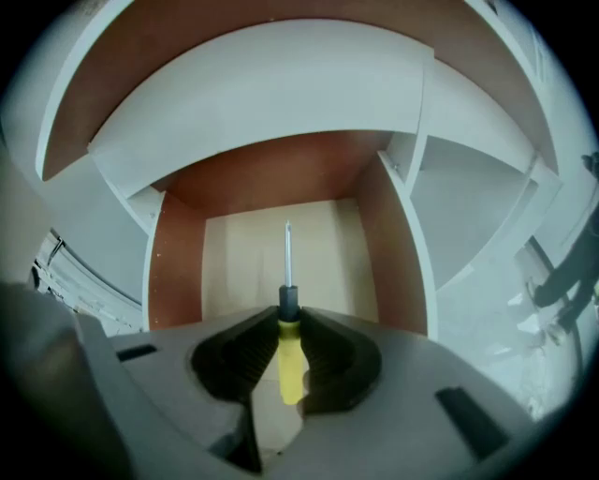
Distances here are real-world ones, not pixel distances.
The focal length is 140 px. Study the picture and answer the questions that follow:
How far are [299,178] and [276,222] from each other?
0.266 feet

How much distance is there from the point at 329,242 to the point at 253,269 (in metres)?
0.125

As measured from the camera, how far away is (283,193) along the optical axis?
0.682 ft

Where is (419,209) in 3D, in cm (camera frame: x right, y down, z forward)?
(28.5, -6.8, 25.8)

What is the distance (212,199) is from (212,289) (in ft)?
0.480

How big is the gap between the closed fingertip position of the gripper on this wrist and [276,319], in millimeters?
13

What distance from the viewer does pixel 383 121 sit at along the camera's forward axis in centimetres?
7.8

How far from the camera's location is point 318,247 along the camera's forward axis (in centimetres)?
20.9

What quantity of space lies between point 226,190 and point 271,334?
0.610 ft

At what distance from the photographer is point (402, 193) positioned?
0.355 ft

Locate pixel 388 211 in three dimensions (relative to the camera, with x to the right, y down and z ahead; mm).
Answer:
(95, -28, 127)

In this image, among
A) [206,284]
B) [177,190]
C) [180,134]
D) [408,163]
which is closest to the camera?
[180,134]

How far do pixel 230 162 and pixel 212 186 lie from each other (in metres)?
0.052

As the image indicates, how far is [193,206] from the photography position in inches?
8.12

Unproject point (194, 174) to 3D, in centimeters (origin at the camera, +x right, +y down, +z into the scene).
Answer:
(-12.3, -7.9, 14.4)

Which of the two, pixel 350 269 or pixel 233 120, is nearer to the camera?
pixel 233 120

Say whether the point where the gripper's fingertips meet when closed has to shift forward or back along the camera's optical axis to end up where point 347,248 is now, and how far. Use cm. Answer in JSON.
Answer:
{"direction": "forward", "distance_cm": 9.6}

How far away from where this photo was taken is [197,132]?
0.245 ft

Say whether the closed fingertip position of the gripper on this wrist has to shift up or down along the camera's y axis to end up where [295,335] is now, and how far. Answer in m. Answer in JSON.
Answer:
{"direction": "down", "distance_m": 0.023}

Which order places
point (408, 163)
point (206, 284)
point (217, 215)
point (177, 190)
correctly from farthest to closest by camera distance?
1. point (217, 215)
2. point (206, 284)
3. point (177, 190)
4. point (408, 163)

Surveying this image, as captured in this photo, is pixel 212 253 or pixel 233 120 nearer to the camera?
pixel 233 120

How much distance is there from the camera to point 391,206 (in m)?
0.121

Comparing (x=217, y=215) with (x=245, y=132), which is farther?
(x=217, y=215)

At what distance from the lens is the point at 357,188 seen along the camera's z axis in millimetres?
202

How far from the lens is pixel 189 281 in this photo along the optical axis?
188 mm

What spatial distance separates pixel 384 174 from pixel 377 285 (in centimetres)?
13.8

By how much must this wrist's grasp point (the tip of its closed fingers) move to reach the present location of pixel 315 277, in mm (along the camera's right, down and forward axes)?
(37, 1, 92)
